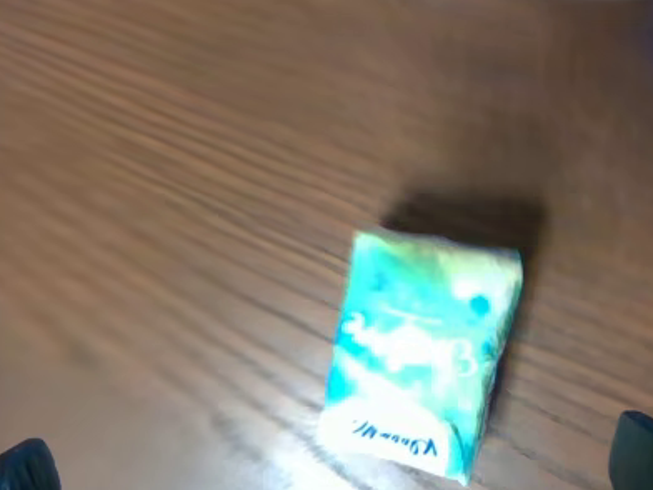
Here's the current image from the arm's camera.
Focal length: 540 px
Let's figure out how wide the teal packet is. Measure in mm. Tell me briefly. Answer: Just about 51 mm.
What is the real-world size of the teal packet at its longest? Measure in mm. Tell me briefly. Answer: About 73 mm, I think.
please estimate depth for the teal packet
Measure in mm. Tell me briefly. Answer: I'd estimate 164 mm.
